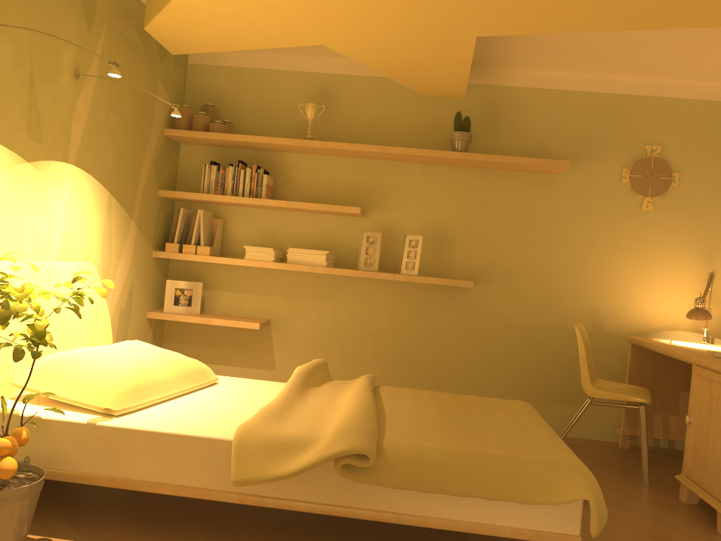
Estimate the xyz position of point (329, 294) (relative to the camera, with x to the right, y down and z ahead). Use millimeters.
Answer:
(-215, 162, 4289)

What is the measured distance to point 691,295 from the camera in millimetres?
4099

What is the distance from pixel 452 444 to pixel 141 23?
2.96 metres

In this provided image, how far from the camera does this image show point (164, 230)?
423 centimetres

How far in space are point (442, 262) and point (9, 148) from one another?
2636mm

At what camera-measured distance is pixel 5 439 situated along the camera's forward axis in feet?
6.15

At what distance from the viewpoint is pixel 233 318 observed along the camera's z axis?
4.16m

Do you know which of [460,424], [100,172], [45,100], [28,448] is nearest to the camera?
[28,448]

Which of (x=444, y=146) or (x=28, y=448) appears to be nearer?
(x=28, y=448)

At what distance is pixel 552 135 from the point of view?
417 cm

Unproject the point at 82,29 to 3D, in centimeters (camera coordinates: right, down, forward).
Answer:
(-134, -116, 301)

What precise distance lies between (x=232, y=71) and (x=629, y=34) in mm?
2532

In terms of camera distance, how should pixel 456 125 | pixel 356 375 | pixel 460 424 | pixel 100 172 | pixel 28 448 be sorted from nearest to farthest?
pixel 28 448 → pixel 460 424 → pixel 100 172 → pixel 456 125 → pixel 356 375

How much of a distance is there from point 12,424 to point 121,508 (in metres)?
0.52

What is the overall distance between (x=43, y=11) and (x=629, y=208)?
11.6 feet

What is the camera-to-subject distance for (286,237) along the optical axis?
170 inches

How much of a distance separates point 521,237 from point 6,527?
3.30 metres

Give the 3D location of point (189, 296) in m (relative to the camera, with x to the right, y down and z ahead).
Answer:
(-1.14, 0.17, 4.17)

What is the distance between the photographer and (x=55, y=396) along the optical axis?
90.1 inches

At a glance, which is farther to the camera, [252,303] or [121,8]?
[252,303]

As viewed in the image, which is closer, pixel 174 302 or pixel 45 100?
pixel 45 100

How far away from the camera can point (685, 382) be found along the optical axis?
3942 millimetres

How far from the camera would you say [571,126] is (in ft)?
13.6
